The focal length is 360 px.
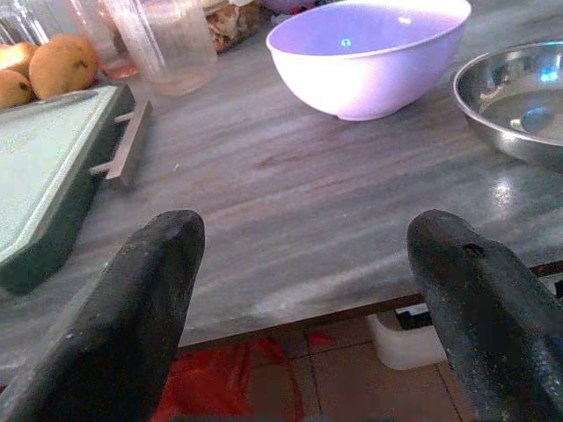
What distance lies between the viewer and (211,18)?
42.8 centimetres

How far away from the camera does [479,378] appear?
68mm

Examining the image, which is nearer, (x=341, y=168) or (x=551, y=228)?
(x=551, y=228)

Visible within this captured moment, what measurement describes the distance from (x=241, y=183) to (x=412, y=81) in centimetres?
12.5

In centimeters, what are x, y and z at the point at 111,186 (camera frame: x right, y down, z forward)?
(-12.6, -1.5, 26.2)

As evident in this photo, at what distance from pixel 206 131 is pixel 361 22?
0.518ft

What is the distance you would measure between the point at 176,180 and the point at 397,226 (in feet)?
0.50

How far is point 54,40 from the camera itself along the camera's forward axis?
0.43m

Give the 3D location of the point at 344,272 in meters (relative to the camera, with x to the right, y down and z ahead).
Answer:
(0.029, 0.030, 0.165)

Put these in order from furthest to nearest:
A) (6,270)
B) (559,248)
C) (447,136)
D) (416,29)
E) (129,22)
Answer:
1. (129,22)
2. (416,29)
3. (447,136)
4. (6,270)
5. (559,248)

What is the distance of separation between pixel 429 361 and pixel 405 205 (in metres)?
0.73

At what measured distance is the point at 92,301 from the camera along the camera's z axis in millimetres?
60

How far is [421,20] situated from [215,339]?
261 millimetres

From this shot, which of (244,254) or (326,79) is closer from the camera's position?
(244,254)

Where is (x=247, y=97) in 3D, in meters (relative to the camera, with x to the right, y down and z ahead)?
(-0.032, -0.105, 0.336)

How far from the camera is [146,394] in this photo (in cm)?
6.7

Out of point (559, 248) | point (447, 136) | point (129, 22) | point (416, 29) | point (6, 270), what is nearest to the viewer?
point (559, 248)

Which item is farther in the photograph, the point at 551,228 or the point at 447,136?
the point at 447,136

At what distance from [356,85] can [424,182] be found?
71mm

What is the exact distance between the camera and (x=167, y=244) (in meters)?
0.08

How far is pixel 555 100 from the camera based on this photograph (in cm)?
22.2

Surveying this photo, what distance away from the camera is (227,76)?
39.2 centimetres

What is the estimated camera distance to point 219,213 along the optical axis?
215 mm
